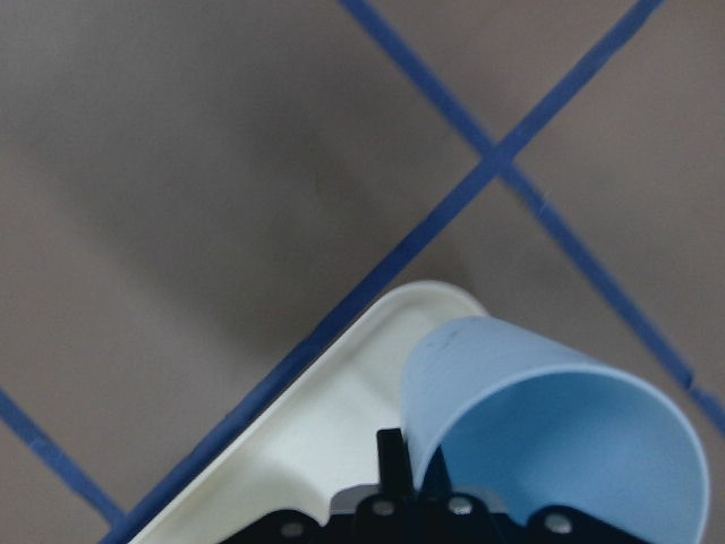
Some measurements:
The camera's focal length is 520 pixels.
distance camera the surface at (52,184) 26.1 cm.
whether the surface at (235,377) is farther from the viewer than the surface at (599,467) Yes.
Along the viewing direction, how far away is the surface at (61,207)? 26.1 cm.
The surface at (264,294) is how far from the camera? 27.1 cm.
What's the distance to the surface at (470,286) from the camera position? 28.3 cm.
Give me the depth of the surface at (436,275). 28.1 cm.
